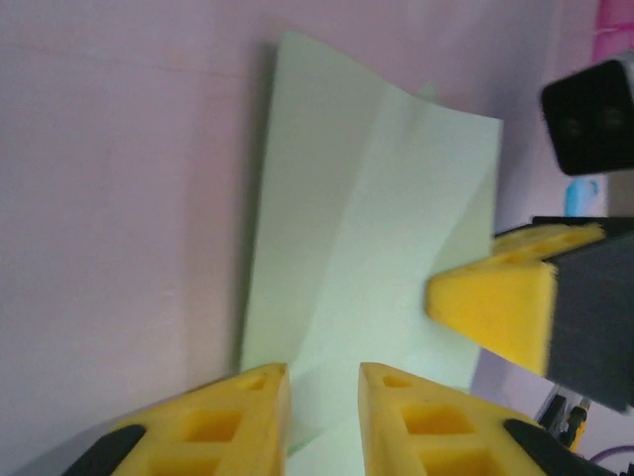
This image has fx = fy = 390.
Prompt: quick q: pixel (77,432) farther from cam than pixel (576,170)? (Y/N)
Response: N

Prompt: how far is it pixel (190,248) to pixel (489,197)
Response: Looks like 0.123 meters.

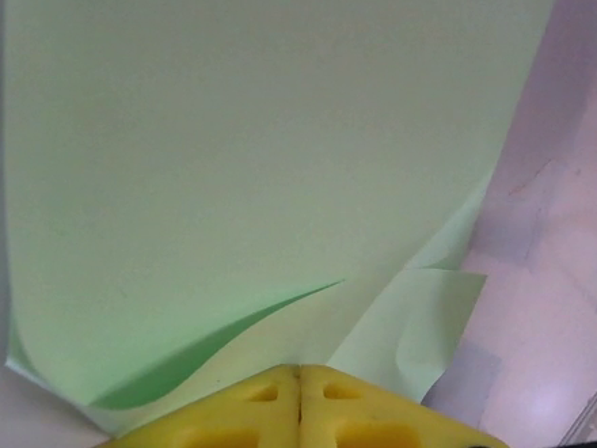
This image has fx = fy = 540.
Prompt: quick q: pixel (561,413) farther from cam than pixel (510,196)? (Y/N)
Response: Y

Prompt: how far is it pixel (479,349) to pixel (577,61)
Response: Looks like 0.096 meters.

